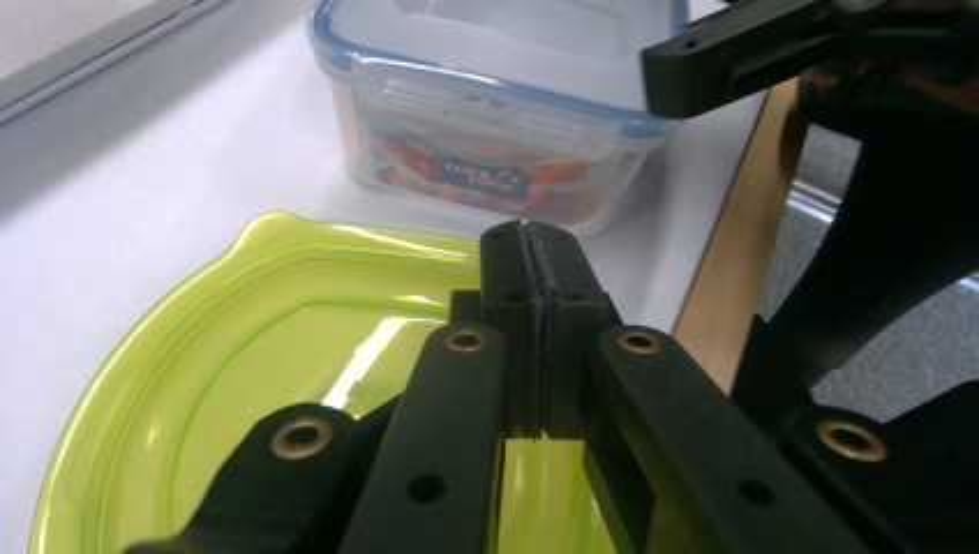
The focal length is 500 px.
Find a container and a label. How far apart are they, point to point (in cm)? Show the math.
Container: at (497, 123), depth ≈ 15.6 cm
Label: at (502, 181), depth ≈ 18.4 cm
Offset across the image ≈ 1.3 cm
Depth offset = 18.4 − 15.6 = 2.8 cm
Total distance = √(offset across the image² + depth offset²) = √(1.3² + 2.8²) = 3.1 cm
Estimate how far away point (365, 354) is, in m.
0.172
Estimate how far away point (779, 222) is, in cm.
24.1
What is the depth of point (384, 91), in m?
0.156
